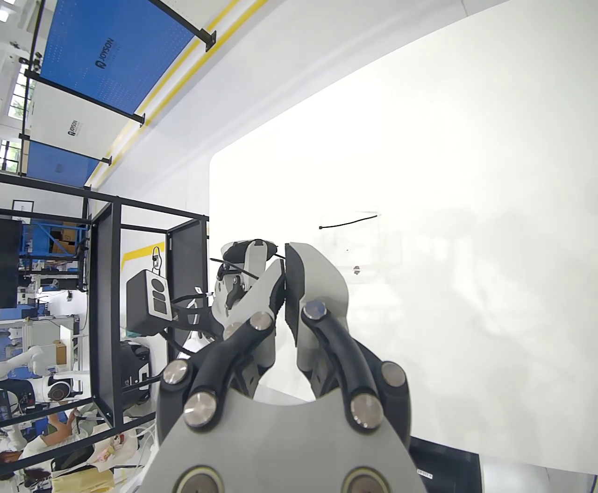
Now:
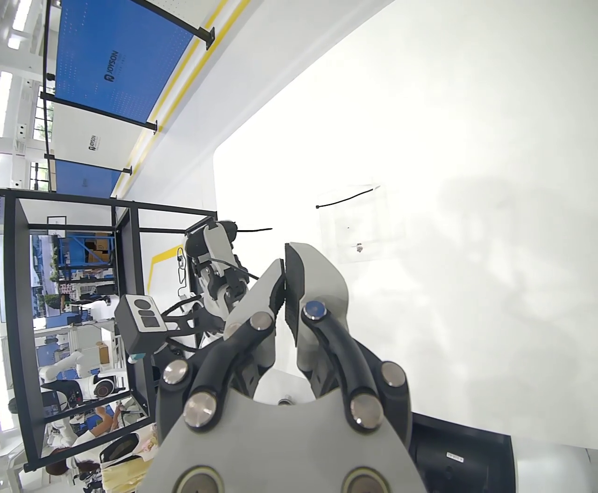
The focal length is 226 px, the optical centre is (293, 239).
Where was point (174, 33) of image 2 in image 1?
[175, 30]
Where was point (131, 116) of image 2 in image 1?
[119, 105]
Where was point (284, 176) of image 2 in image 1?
[285, 192]
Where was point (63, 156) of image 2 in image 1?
[39, 138]
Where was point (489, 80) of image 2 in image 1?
[488, 132]
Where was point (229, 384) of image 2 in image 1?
on the gripper
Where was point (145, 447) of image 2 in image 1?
[100, 457]
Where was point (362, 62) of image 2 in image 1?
[372, 97]
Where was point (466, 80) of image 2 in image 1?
[467, 130]
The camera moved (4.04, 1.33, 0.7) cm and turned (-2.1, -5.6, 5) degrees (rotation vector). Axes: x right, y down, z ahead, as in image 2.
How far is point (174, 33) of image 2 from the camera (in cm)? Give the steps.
In image 1: (175, 30)
Lens distortion: too large to triangulate
Depth ≈ 187.8 cm
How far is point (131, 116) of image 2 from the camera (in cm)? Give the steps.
In image 1: (119, 105)
Lens distortion: too large to triangulate
Depth ≈ 257.3 cm
